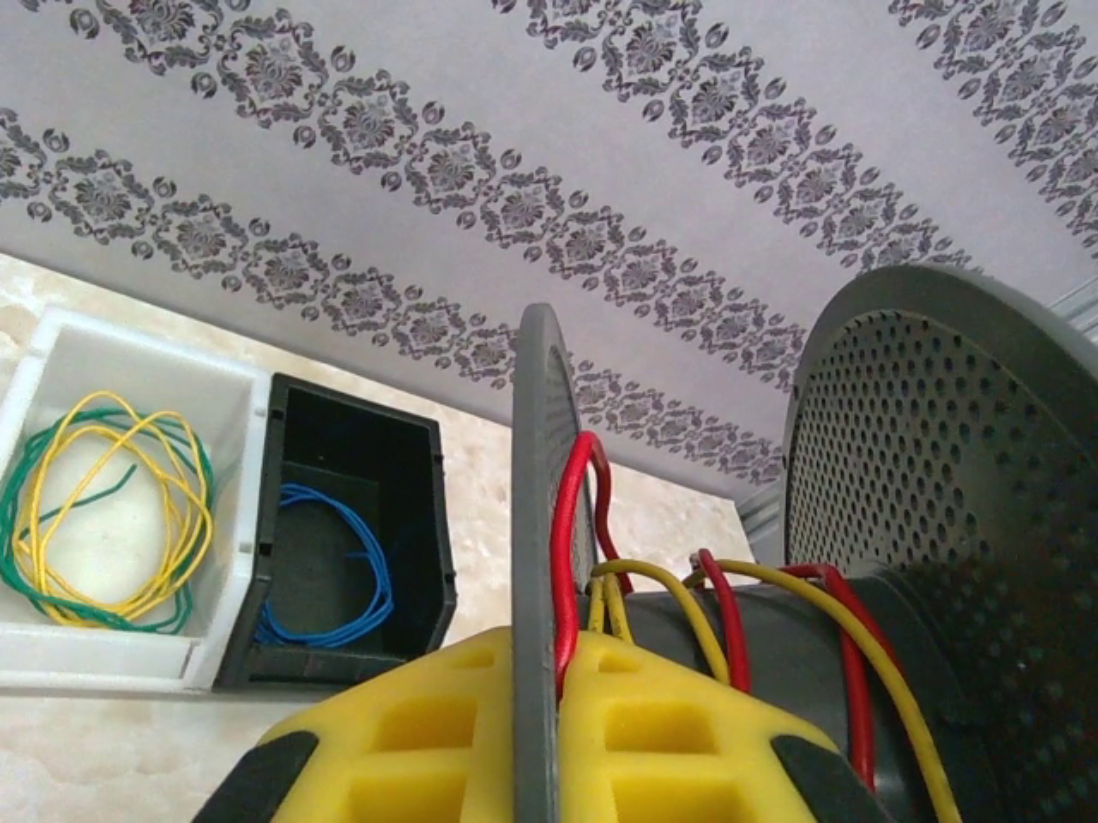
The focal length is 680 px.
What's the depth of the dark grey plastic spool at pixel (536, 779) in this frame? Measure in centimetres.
5.5 centimetres

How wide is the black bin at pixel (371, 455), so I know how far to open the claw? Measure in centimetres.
11.8 centimetres

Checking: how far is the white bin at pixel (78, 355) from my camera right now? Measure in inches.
14.5 inches

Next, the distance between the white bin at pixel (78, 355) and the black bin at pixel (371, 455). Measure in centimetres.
19.1 centimetres

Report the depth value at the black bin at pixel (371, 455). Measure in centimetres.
49.1 centimetres

